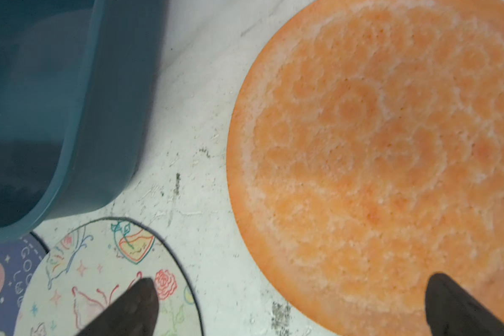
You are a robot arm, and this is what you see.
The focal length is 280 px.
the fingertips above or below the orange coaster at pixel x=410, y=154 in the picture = below
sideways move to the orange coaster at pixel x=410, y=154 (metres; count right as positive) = 0.074
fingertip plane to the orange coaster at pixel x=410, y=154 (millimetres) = 90
